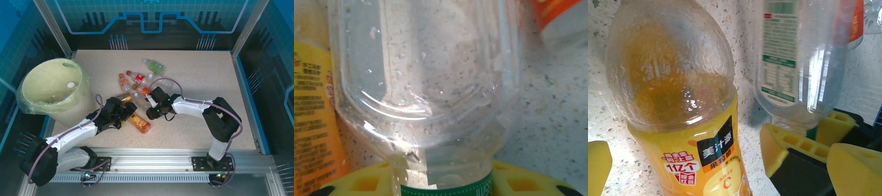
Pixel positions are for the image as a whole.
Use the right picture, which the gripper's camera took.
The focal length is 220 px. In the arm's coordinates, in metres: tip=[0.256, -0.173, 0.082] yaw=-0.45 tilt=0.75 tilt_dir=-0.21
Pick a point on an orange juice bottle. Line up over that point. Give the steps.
Orange juice bottle: at (676, 85)
Going straight down, the gripper lands at: (703, 143)
Gap right in the image ≈ -0.008 m
Gap up in the image ≈ 0.028 m
Image right, in the arm's axes = (cos(yaw), sin(yaw)) = (cos(-0.45), sin(-0.45)) = (0.900, -0.435)
Image up, in the arm's axes = (-sin(yaw), cos(yaw)) = (0.435, 0.900)
Move = gap right × image right + gap up × image up = -0.008 × (0.900, -0.435) + 0.028 × (0.435, 0.900) = (0.005, 0.029) m
Goal = tip + move = (0.256, -0.173) + (0.005, 0.029) = (0.261, -0.144) m
Length of the move = √(0.005² + 0.029²) = 0.029 m
Lined up before the move (within 0.02 m)? 0.029 ≥ 0.02, so no
